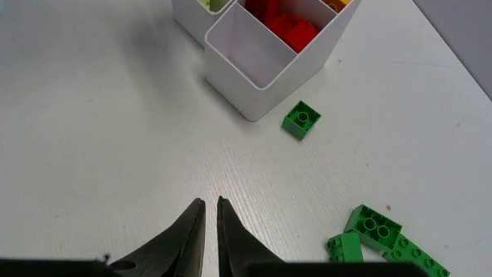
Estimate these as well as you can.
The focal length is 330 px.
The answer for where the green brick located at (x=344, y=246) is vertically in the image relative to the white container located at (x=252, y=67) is down.
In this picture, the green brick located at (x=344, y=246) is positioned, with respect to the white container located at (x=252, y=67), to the right.
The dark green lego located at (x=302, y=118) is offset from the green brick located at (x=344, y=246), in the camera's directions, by 0.03 meters left, 0.14 meters up and 0.07 meters forward.
